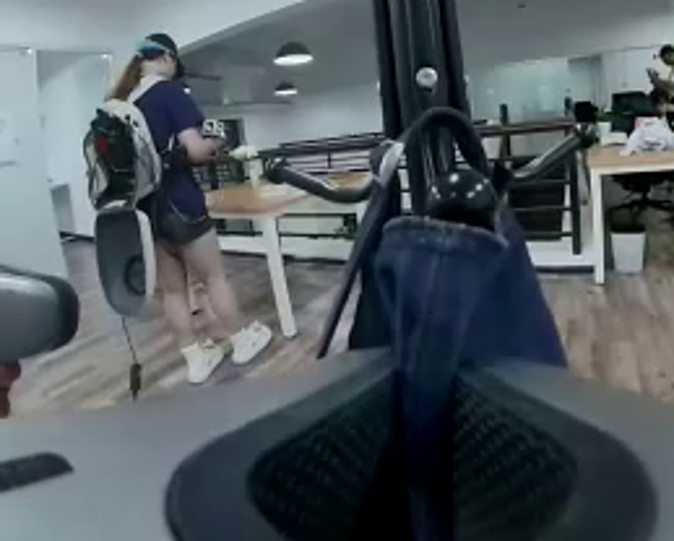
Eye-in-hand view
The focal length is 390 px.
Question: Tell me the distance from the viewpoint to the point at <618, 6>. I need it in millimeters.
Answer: 3156 millimeters or so.

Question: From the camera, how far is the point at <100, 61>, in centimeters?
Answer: I'd say 371.2 centimeters.

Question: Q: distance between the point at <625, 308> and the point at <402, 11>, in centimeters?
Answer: Roughly 208.7 centimeters.

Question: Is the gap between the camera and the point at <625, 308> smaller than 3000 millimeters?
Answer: yes

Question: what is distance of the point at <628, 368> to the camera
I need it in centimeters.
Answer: About 134.0 centimeters.

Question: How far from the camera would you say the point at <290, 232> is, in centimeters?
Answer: About 372.5 centimeters.

